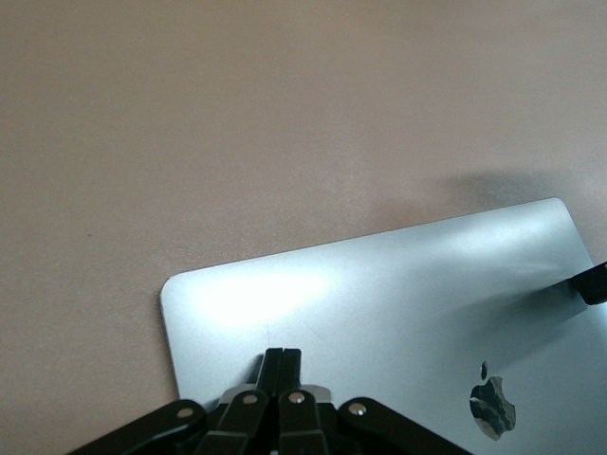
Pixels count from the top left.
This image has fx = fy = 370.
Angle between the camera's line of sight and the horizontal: 60°
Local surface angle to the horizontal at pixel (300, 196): 0°
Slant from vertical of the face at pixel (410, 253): 87°
